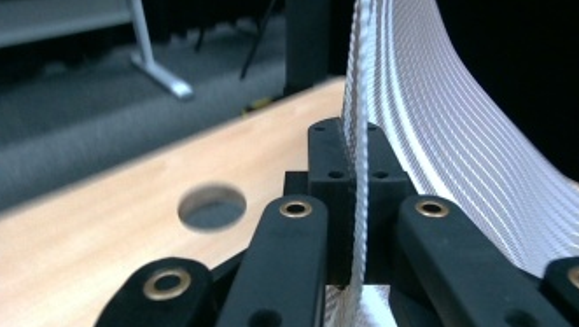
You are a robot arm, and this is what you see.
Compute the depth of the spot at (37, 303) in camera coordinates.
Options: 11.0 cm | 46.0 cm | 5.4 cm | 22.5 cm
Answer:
22.5 cm
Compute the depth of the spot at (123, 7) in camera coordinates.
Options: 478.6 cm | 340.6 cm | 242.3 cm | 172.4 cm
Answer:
172.4 cm
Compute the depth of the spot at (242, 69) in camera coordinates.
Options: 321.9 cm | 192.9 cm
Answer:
192.9 cm
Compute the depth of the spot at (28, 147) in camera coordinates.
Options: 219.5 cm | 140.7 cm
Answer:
140.7 cm
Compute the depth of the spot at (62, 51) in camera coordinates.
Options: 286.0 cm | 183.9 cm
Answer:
183.9 cm
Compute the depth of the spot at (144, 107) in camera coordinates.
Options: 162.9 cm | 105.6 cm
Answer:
162.9 cm
